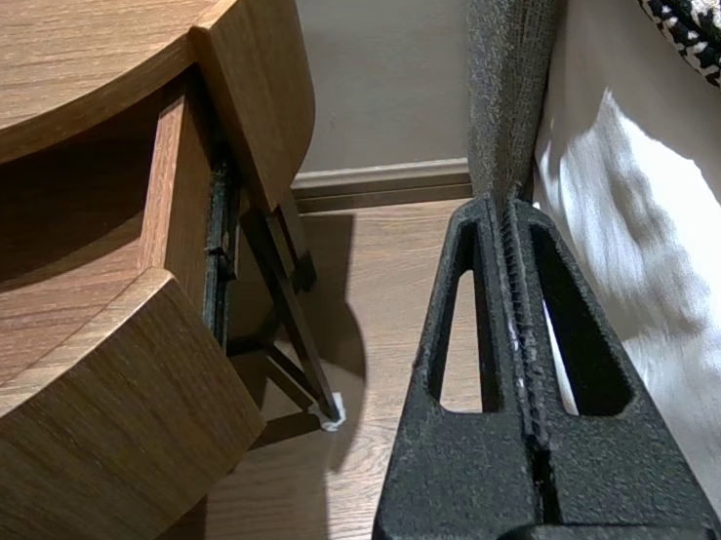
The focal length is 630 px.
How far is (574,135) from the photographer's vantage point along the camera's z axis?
0.360 metres

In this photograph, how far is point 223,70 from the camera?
0.309 m

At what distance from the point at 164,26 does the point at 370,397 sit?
2.367 ft

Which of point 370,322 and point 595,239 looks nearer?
point 595,239

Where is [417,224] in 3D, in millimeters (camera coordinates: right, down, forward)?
(110, -87, 1189)

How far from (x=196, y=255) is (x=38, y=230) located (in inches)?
5.09

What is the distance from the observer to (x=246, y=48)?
1.049 feet

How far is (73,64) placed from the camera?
11.85 inches

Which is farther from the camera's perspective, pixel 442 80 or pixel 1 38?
pixel 442 80

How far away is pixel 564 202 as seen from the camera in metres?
0.382

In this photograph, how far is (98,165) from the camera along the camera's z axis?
378 millimetres

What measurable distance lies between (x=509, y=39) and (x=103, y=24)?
0.229 meters

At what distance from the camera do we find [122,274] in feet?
1.081

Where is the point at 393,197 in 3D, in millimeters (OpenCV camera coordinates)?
(66, -140, 1201)

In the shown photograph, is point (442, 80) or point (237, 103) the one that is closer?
point (237, 103)

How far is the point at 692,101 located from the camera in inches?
10.55

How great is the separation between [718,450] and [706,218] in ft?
0.340

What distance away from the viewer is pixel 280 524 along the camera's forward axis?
865mm

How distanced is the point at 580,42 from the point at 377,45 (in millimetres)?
583

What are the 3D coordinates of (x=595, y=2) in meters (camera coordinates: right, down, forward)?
(0.129, -0.147, 0.325)

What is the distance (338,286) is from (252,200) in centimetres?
74.1
